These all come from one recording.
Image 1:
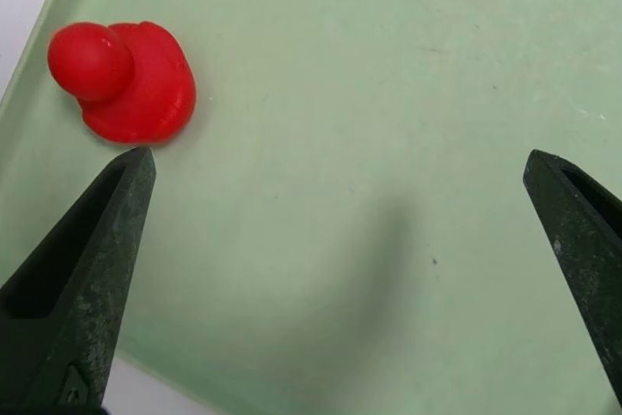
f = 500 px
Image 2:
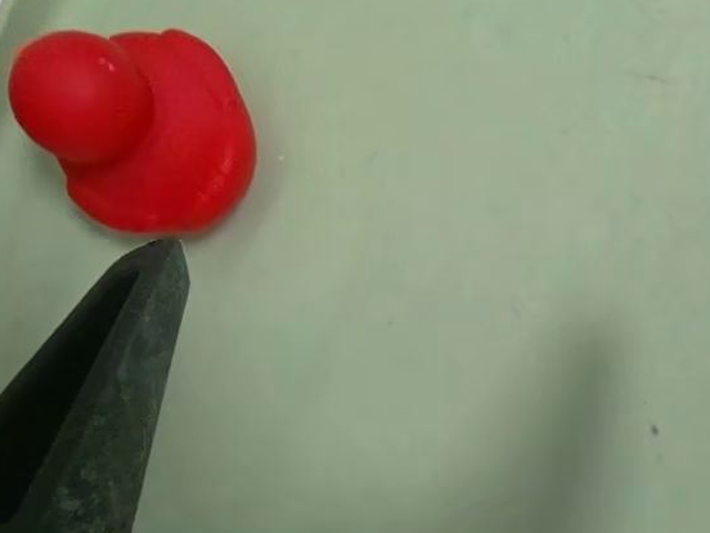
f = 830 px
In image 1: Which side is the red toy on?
left
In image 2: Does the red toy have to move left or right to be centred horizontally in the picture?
right
